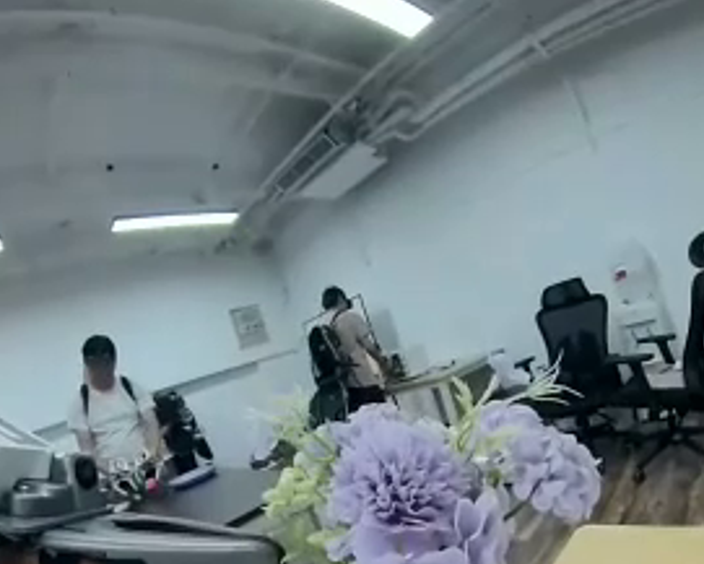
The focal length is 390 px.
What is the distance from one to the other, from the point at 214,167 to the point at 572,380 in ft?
14.61

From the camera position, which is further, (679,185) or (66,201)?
(66,201)

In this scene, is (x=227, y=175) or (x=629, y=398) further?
(x=227, y=175)

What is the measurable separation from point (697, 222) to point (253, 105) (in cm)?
414.4

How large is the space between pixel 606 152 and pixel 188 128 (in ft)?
12.80

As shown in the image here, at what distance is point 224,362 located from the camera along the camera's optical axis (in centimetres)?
571.4

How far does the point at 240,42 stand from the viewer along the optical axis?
10.525 feet

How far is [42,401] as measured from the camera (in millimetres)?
4181

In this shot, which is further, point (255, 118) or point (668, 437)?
point (255, 118)

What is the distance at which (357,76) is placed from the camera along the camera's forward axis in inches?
162.24

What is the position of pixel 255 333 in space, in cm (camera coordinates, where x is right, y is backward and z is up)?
(-150.8, -616.6, -77.3)

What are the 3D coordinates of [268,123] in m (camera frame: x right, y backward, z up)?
(-0.915, -4.442, 1.753)

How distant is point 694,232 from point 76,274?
6700 millimetres

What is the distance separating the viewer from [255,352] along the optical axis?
238.61 inches

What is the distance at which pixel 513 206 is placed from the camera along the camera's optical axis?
12.072ft

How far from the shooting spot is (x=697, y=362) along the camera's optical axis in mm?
1611

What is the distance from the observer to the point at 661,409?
69.17 inches

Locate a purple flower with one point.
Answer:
[403,474]
